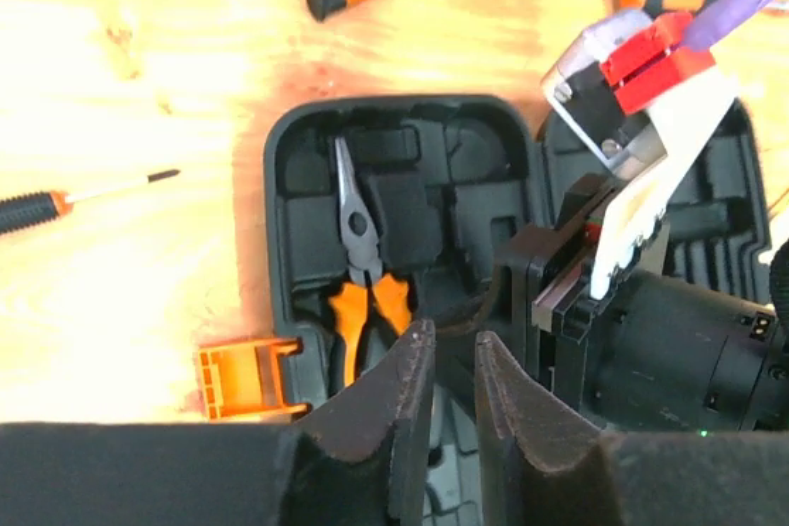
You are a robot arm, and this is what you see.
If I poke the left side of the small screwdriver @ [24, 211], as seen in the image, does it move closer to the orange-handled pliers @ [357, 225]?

yes

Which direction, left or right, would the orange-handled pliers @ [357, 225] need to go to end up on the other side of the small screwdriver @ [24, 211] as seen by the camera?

left

